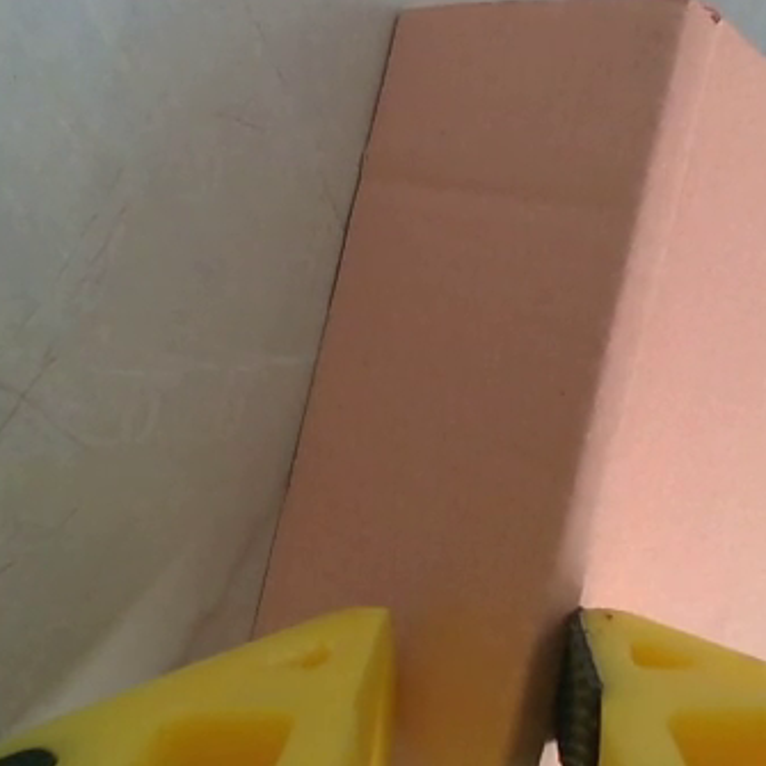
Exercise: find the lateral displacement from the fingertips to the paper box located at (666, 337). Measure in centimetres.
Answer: 2.0 cm to the right.
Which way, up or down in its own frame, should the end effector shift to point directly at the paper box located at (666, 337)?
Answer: Up.
